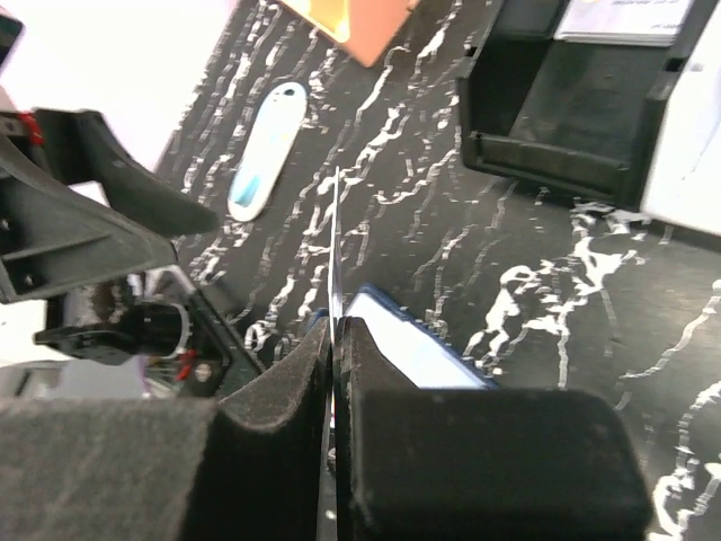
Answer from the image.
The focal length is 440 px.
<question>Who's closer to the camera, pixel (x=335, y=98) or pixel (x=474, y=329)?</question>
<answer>The nearer one is pixel (x=474, y=329).</answer>
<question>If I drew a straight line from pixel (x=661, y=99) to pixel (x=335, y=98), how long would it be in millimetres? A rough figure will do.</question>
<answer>Estimated: 323 millimeters.</answer>
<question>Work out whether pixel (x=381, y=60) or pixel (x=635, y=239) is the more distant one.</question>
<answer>pixel (x=381, y=60)</answer>
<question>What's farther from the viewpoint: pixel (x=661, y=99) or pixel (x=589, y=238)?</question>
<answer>Pixel (x=589, y=238) sits farther back.</answer>
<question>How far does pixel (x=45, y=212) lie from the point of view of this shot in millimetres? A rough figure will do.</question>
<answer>Approximately 223 millimeters.</answer>
